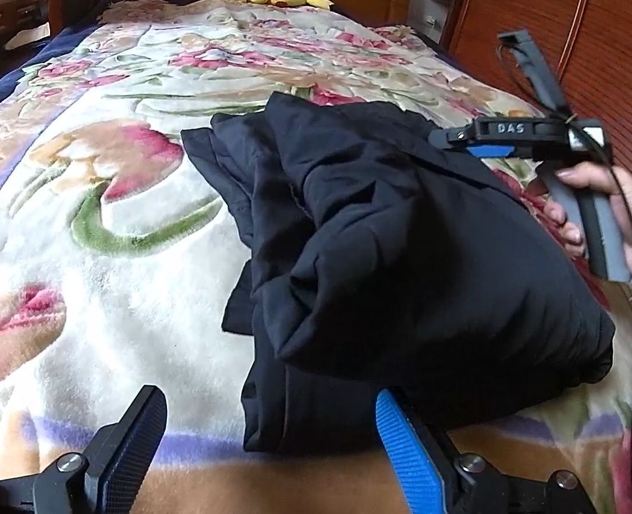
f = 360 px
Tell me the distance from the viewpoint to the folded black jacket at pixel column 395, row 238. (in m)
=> Roughly 0.104 m.
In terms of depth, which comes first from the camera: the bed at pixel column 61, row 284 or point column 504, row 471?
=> Point column 504, row 471.
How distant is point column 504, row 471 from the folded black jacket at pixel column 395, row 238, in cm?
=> Roughly 12.9 cm.
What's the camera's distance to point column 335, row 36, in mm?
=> Roughly 1050 mm.
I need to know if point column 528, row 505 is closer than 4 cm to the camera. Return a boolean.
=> False
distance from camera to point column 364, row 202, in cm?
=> Roughly 12.2 cm.
